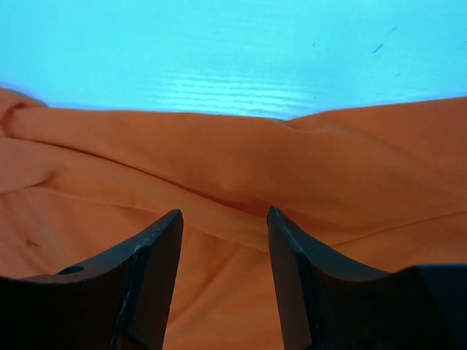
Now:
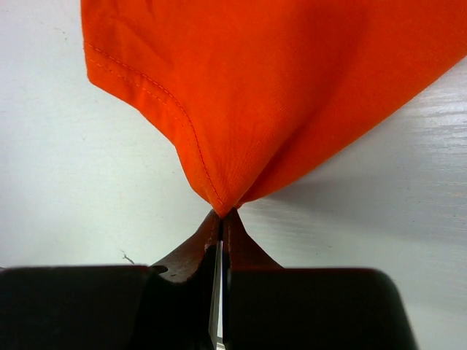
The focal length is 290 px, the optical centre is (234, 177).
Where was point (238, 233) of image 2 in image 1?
on the gripper
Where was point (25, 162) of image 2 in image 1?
out of view
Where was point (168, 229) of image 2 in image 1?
out of view
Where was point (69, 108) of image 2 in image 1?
out of view
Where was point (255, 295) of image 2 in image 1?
on the gripper
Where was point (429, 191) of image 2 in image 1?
out of view
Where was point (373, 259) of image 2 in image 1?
out of view
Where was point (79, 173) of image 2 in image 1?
out of view
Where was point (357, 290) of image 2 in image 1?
on the gripper
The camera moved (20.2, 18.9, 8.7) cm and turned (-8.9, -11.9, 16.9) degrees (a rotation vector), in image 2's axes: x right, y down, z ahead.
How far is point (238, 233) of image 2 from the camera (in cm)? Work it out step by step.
Same point in image 1: it moves with the camera, so can't triangulate
Depth: about 10.6 cm
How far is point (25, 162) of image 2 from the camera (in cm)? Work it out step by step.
Same point in image 1: out of view, so can't triangulate
Depth: about 26.0 cm
